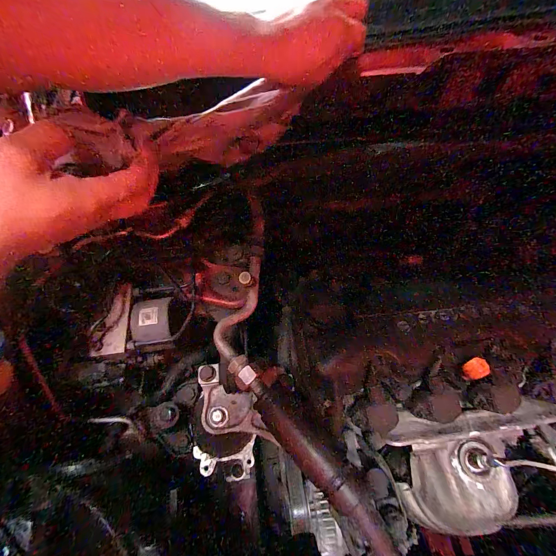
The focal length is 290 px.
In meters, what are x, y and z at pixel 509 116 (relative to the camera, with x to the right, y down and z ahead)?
(0.283, -0.197, 0.358)

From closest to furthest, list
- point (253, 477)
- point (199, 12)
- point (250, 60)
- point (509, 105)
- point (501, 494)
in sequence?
point (199, 12), point (250, 60), point (509, 105), point (501, 494), point (253, 477)

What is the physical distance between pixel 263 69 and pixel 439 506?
605 millimetres

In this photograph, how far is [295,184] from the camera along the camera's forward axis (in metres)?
0.423

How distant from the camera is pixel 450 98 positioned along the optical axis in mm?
369

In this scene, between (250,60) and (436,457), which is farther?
(436,457)

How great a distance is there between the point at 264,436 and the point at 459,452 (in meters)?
0.281

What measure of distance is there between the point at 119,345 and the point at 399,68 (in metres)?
0.490

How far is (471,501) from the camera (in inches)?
15.67

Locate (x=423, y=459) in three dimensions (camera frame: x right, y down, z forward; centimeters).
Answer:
(20.9, 26.1, 42.2)

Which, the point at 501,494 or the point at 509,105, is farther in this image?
the point at 501,494

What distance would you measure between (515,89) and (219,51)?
1.133 feet

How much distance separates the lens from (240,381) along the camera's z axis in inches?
12.45

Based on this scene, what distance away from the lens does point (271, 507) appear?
48.3 centimetres

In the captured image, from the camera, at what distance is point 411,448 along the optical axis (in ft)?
1.401

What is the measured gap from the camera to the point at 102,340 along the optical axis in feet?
1.106

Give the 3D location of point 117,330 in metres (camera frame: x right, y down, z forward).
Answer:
(-0.191, 0.062, 0.347)

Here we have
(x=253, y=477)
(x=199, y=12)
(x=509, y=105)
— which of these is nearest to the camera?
(x=199, y=12)

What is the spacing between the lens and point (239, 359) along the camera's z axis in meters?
0.330

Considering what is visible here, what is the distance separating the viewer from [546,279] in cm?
40.9

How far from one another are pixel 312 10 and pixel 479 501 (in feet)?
2.061

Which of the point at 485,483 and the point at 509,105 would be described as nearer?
the point at 509,105

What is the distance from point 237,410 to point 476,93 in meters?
0.525
